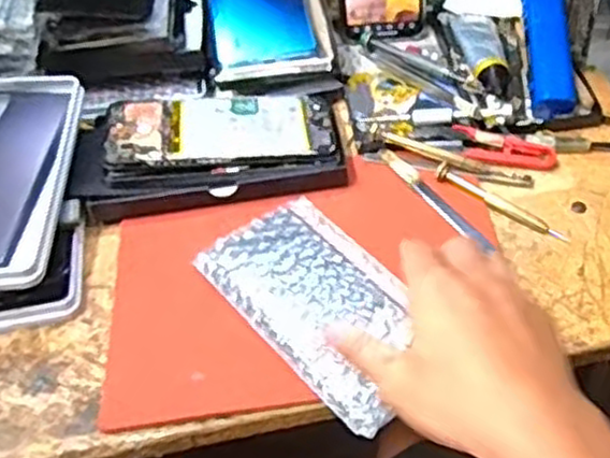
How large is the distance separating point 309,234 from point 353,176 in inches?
2.60

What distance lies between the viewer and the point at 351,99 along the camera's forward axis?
25.15 inches

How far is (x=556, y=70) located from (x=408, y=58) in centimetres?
13.1

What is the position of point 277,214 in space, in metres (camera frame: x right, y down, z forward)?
(-0.015, -0.010, 0.545)

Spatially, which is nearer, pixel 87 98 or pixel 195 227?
pixel 195 227

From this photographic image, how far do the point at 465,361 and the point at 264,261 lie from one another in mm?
204

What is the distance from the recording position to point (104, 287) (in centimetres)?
53.5

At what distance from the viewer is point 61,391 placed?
48.6 cm

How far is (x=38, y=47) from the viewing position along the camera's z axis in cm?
60.0

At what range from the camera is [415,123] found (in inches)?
23.67

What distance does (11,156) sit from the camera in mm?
565

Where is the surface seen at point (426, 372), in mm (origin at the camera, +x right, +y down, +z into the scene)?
(58, 66, 354)

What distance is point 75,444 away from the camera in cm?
46.3

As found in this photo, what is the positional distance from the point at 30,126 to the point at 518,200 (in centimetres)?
35.0

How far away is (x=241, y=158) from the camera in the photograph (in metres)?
0.58

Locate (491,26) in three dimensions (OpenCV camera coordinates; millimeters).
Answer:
(170, -184, 674)

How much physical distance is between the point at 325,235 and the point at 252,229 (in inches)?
1.93

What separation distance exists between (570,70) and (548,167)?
8.9cm

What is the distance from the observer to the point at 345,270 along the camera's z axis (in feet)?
1.66
